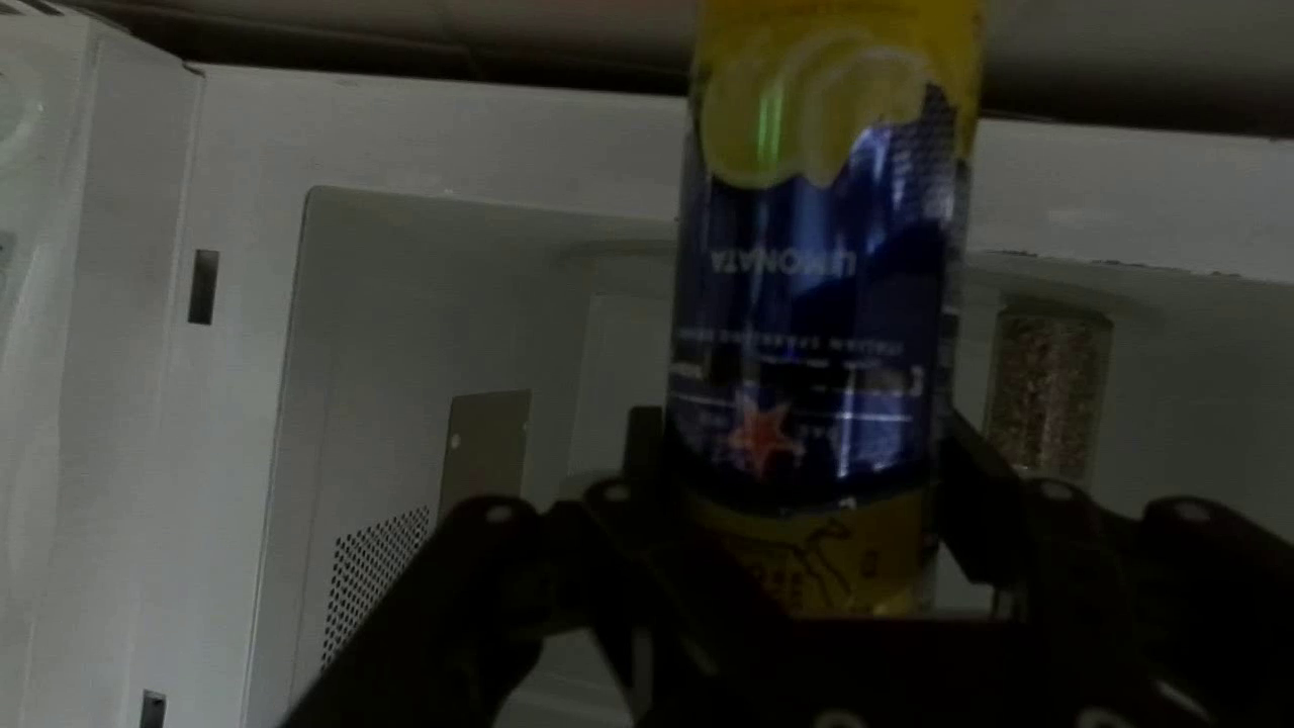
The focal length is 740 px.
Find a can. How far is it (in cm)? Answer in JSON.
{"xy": [818, 273], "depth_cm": 12.5}
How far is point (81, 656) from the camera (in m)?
0.235
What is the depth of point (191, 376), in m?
0.247
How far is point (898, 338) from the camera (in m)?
0.127
